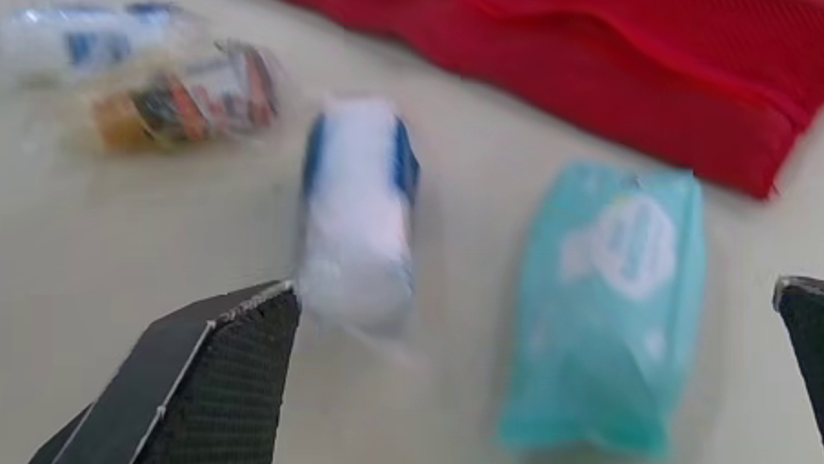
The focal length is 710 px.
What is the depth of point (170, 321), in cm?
7.7
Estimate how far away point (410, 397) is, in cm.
18.2
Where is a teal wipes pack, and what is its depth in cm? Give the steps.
Pixel: (615, 255)
Endpoints: (519, 299), (697, 325)
Span in pixels = sqrt((697 - 519)**2 + (325 - 299)**2) = 180 px
Actual span ~ 4.6 cm
Depth = focal length * actual span / span in pixels = 710 * 4.6 / 180 = 18.1 cm
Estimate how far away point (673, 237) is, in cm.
20.0
